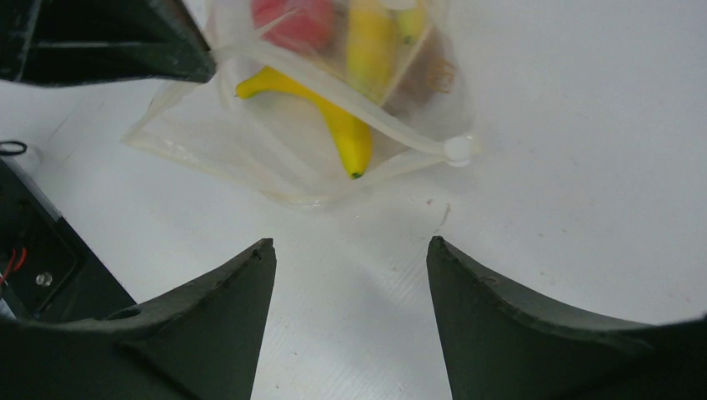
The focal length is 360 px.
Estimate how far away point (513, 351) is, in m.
0.07
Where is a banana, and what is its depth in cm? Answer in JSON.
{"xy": [372, 27], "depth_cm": 31.5}
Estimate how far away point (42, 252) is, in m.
0.36
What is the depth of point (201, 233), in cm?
33.1
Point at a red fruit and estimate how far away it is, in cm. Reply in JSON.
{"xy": [303, 33], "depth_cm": 32.0}
